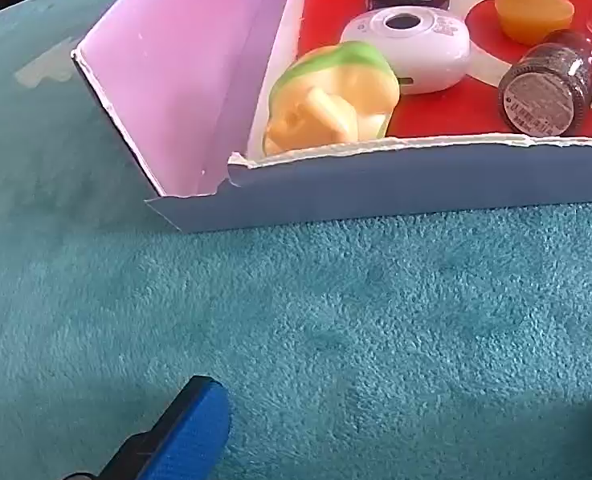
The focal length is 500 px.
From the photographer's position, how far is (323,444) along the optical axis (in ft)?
0.348

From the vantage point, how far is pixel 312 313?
129mm

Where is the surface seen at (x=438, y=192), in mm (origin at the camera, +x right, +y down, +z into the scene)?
(37, -13, 126)

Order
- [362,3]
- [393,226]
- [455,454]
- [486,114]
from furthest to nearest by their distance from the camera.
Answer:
[362,3] → [486,114] → [393,226] → [455,454]

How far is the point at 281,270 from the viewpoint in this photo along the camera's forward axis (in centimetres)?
14.0

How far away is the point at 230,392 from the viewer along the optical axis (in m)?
0.120

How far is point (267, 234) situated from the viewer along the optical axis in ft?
0.489

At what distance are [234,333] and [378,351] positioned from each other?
1.52 inches

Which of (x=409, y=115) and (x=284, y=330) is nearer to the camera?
(x=284, y=330)

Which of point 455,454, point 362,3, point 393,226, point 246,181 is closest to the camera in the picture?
point 455,454

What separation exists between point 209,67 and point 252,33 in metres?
0.061

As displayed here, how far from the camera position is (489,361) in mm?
110

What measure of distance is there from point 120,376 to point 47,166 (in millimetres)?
118

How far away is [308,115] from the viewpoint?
0.412 feet

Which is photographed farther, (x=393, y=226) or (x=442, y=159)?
(x=393, y=226)

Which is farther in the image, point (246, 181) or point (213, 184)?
point (213, 184)

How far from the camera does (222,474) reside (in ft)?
0.349

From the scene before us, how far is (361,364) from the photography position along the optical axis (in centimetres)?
11.7

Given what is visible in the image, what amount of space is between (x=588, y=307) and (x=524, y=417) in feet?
0.118

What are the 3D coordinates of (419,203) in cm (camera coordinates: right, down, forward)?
(3.4, -1.0, 13.4)

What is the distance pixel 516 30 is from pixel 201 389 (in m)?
0.187

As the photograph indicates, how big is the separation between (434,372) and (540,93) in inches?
3.59

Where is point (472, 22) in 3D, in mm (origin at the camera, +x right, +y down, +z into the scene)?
(80, -105, 210)
